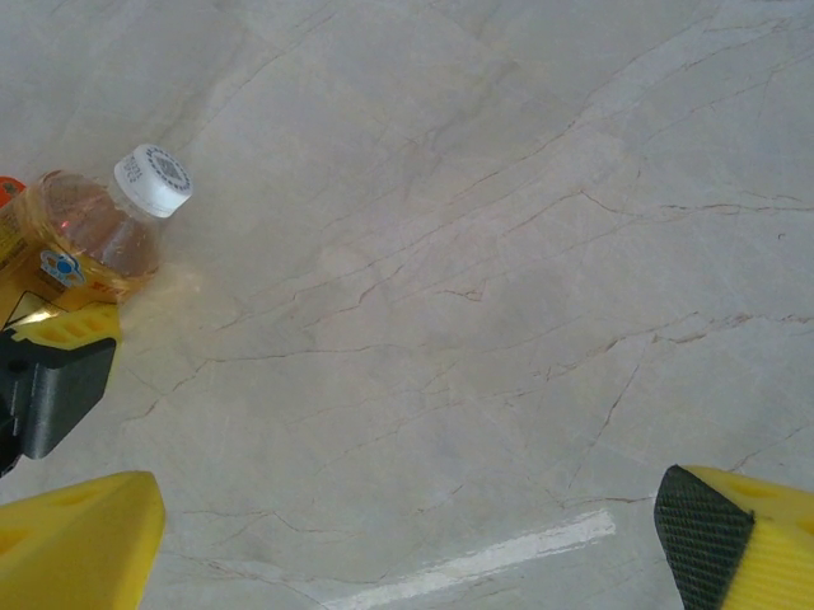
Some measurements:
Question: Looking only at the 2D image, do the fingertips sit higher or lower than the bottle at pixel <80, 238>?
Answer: lower

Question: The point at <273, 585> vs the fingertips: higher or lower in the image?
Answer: lower

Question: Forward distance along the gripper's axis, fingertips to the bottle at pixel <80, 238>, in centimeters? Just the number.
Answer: 14.1

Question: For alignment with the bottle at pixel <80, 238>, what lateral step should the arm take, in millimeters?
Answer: left 143

